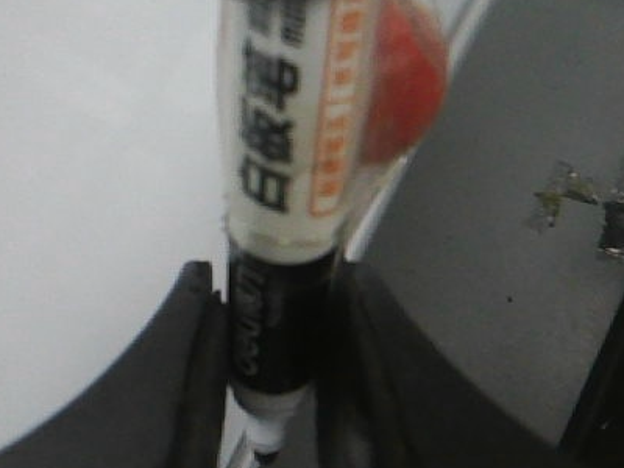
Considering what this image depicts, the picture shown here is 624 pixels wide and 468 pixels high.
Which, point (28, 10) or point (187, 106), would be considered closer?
point (28, 10)

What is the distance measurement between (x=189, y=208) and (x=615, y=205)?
2.834ft

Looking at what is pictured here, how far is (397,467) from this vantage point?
74 millimetres

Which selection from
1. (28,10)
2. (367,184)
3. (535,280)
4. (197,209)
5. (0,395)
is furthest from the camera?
(535,280)

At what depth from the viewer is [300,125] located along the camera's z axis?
0.083 metres

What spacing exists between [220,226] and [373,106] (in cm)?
23.4

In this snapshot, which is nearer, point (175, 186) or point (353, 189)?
point (353, 189)

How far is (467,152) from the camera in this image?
110.1cm

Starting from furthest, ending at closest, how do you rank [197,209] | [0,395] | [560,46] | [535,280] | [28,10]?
[560,46]
[535,280]
[197,209]
[0,395]
[28,10]

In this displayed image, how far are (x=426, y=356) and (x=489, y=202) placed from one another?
1.014 meters

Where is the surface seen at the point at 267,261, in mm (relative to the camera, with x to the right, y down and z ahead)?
(-6, 3, 98)

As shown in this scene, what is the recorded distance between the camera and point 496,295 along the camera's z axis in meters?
1.045

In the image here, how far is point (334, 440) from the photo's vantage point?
101 mm

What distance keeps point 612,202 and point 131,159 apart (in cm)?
89.2

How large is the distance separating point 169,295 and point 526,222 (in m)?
1.001

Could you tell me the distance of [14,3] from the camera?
0.244 m

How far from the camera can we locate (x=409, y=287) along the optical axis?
3.522 ft

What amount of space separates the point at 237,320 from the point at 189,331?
0.43 inches

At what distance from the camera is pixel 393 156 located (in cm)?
10.4

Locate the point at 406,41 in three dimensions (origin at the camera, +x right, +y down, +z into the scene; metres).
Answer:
(0.011, -0.023, 0.091)

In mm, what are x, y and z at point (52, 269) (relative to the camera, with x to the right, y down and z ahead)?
(-97, 13, 285)

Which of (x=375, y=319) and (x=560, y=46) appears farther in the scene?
(x=560, y=46)

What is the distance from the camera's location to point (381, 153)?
3.99 inches
